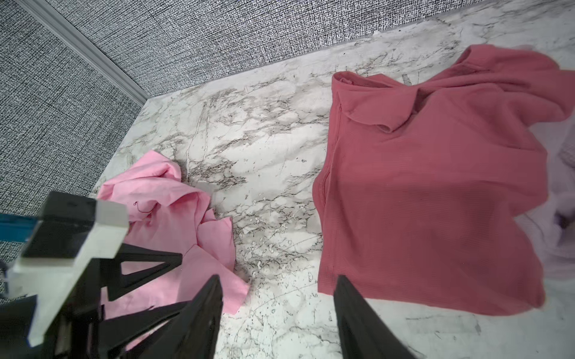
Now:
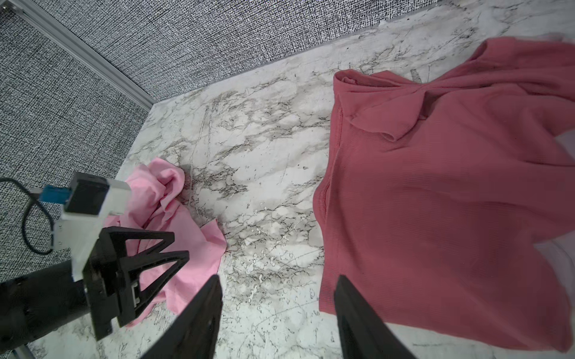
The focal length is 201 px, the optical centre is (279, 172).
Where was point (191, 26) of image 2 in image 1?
[193, 24]
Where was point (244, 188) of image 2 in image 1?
[243, 180]
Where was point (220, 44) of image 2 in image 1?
[221, 43]
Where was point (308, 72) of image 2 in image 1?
[306, 73]
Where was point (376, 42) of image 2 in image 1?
[370, 49]
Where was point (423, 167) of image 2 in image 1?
[417, 152]
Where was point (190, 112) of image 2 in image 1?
[186, 108]
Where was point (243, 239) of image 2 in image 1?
[242, 228]
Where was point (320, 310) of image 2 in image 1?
[318, 291]
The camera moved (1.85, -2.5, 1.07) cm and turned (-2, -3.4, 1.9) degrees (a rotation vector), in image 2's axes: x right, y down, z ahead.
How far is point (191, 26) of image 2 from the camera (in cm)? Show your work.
In image 1: (193, 24)
Lens distortion: small, but non-square pixels can throw off triangulation
Estimated depth: about 51.3 cm
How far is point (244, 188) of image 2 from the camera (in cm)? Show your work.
In image 1: (243, 180)
Lens distortion: small
Corrected for the turn = (243, 180) rotated by (2, 3.4, -1.9) degrees = (255, 174)
Disparity in y = 174 - 188 = -14 px
Pixels from centre = 174 - 172 = 2 px
Depth = (focal length * move down - pixels from centre * move ahead) / disparity = (201 * (-2.5) - 2 * 1.07) / (-14) = (-502.5 - 2.14) / (-14) = -504.64 / (-14) = 36.0 cm
